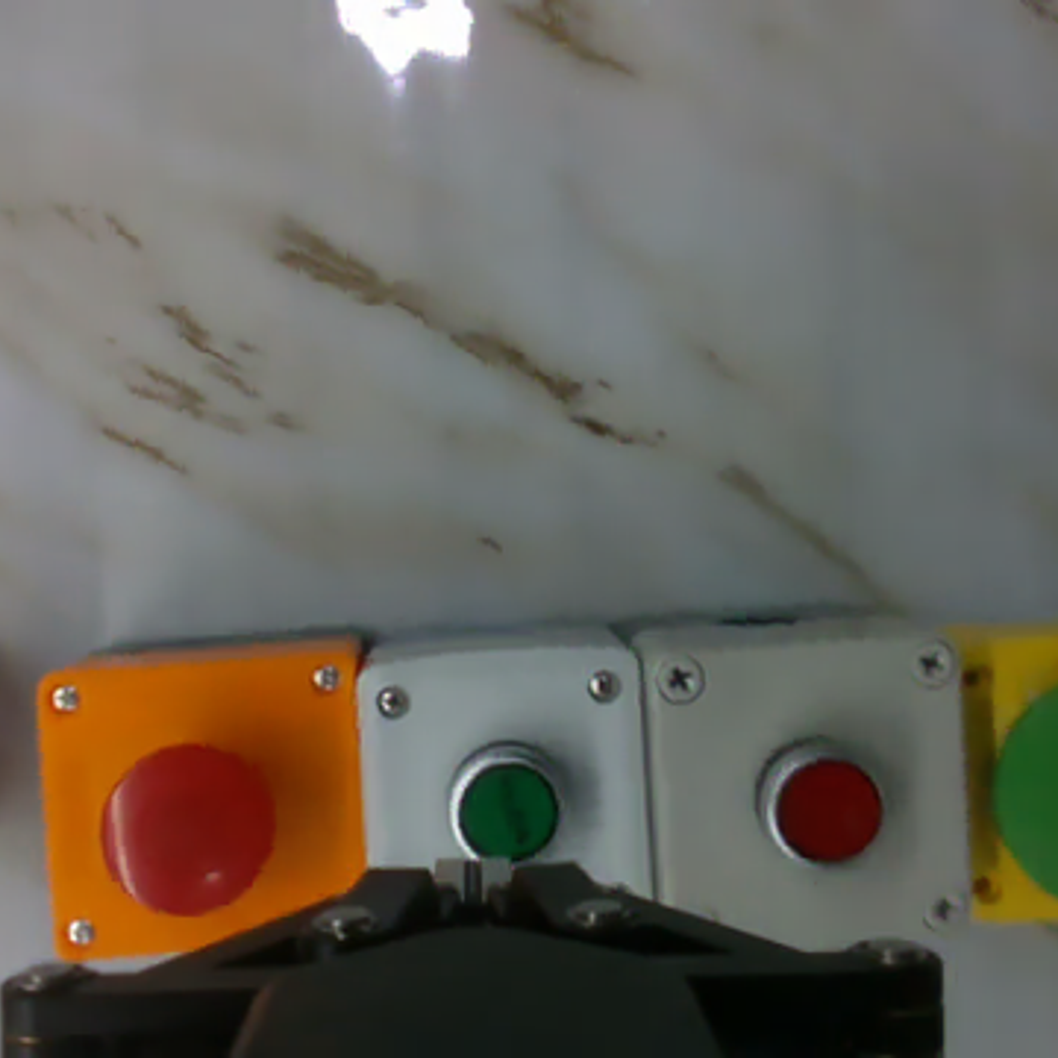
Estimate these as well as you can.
Grasp planning: width of the red button at pixel x=189, y=821?
Answer: 40 millimeters
What distance separates the red button at pixel x=189, y=821 from the camera?
Answer: 315 millimeters
